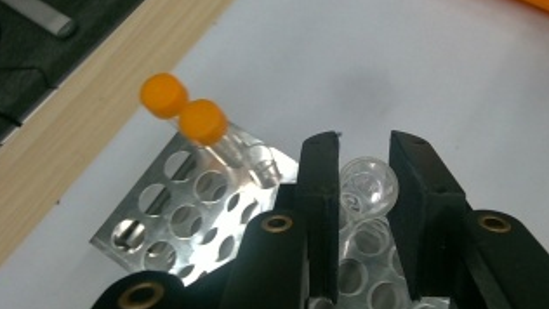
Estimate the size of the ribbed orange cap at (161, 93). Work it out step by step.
Real size ≈ 2.2 cm
Endpoints: (146, 80), (179, 108)
Apparent size = sqrt((179 - 146)^2 + (108 - 80)^2) = 43 px
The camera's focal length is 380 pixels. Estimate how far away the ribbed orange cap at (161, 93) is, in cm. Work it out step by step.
Distance from the camera = focal length * real size / apparent size = 380 * 2.2 / 43 = 19.4 cm
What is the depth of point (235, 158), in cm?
22.5
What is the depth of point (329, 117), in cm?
31.5
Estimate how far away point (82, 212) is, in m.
0.291
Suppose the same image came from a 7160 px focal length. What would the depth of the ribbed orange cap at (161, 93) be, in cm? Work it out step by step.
Distance from the camera = focal length * real size / apparent size = 7160 * 2.2 / 43 = 366.3 cm
